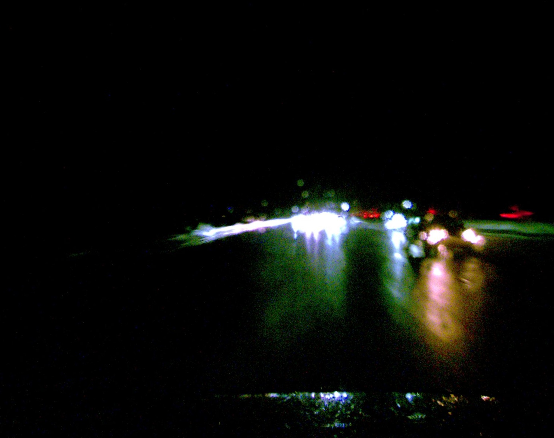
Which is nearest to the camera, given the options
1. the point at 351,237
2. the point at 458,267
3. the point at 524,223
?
the point at 458,267

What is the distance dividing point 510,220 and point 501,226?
1.13 metres

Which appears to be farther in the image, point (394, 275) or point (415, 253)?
point (415, 253)

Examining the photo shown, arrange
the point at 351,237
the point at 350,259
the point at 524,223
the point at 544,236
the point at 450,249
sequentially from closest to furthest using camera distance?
the point at 350,259 → the point at 450,249 → the point at 544,236 → the point at 524,223 → the point at 351,237

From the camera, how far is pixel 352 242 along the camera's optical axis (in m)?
19.3

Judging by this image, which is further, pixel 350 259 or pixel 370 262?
pixel 350 259

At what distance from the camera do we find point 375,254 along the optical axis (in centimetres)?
1356

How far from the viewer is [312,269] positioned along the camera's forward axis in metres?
10.5

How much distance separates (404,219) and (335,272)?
763 cm

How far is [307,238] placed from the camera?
24248mm

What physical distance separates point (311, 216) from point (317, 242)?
148ft

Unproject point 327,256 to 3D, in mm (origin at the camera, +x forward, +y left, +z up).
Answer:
(13770, -2084, -1511)

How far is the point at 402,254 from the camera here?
13.5 meters

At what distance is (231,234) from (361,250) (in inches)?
494

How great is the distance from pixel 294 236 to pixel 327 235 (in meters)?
2.75

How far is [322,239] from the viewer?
23.1 metres

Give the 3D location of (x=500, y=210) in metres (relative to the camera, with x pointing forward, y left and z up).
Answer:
(60.88, -40.96, 1.64)

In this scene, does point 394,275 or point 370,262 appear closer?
point 394,275

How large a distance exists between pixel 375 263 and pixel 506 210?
6059 cm

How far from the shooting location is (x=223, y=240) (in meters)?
23.2

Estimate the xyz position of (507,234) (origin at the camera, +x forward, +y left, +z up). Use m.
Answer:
(19.77, -13.72, -0.91)

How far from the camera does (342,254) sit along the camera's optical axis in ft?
46.2

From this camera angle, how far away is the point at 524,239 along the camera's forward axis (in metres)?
18.0
